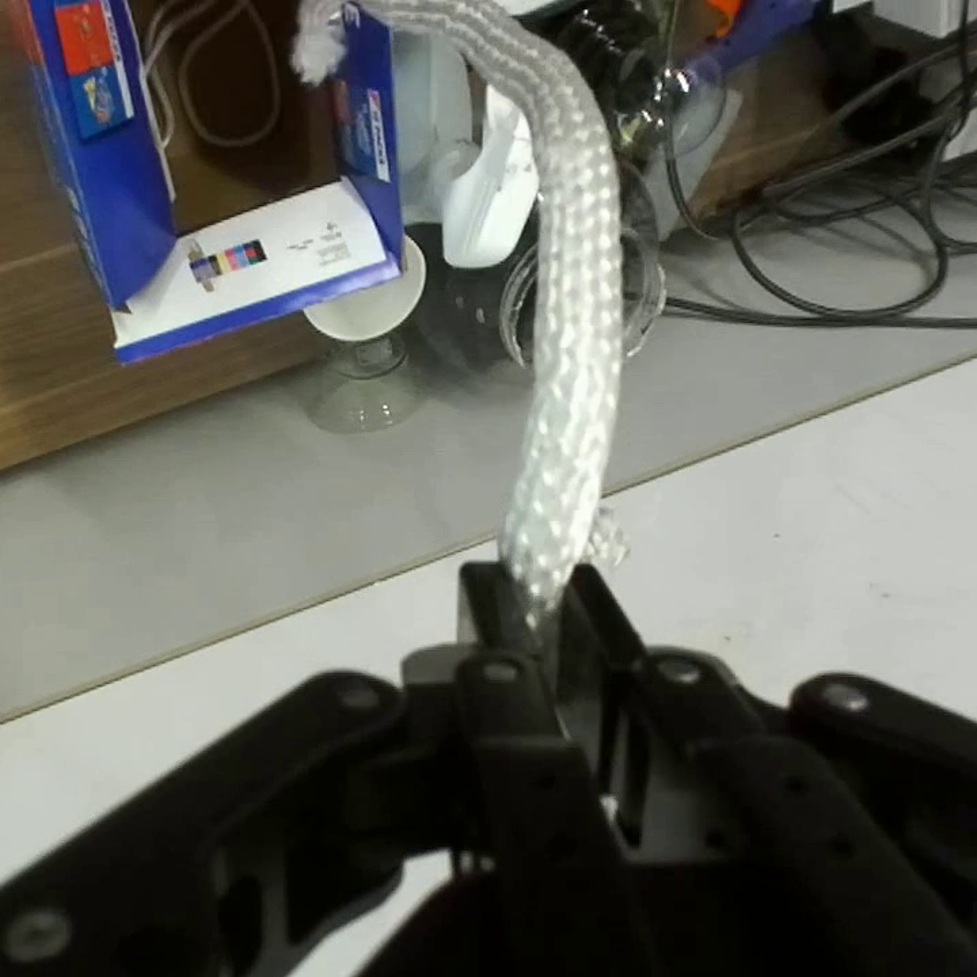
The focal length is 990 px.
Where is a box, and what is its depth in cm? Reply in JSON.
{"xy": [231, 232], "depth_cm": 55.2}
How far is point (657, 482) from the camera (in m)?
0.70
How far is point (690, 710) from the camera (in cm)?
11.9
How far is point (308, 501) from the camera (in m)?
0.75
